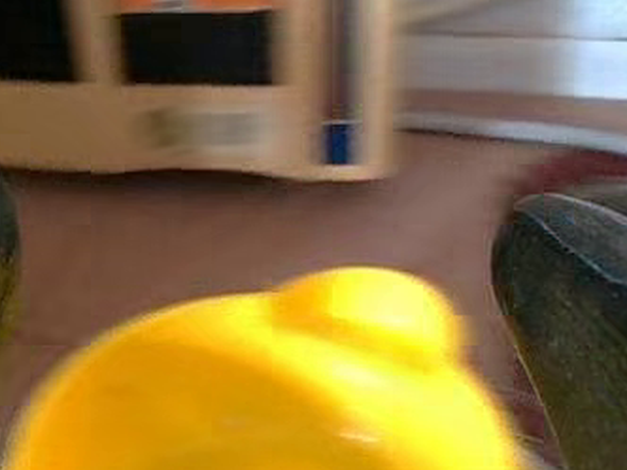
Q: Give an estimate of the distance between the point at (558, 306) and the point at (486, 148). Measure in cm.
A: 33.4 centimeters
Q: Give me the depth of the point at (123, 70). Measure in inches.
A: 12.5 inches
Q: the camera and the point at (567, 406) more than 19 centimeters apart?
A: no
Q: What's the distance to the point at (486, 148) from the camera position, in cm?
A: 41.3 centimeters
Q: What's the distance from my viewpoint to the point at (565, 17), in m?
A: 0.450 meters
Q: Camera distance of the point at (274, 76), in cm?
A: 31.4 centimeters
